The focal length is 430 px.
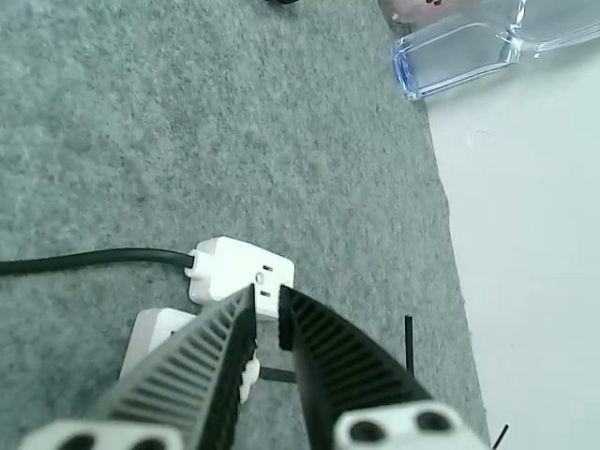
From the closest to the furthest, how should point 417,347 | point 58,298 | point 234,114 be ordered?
point 58,298
point 234,114
point 417,347

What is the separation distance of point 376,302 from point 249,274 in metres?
0.14

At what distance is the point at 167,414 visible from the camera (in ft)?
0.25

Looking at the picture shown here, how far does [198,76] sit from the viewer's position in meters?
0.16

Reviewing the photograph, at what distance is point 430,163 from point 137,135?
0.941ft

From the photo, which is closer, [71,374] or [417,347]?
[71,374]

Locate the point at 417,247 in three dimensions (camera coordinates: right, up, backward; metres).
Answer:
(0.097, -0.021, -0.324)

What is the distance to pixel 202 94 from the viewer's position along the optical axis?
164 mm

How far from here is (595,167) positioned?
0.36 m

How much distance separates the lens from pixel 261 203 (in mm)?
190

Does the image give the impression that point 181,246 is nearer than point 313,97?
Yes

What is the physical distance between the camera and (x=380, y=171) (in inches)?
11.10

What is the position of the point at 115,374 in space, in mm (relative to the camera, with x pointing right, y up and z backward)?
(-56, -49, -136)

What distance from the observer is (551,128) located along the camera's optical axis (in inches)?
14.90

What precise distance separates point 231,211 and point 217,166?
1.9 cm

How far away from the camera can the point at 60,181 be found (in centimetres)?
12.4

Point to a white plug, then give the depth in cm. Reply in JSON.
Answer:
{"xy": [155, 332], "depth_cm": 12.7}

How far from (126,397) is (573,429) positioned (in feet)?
1.54
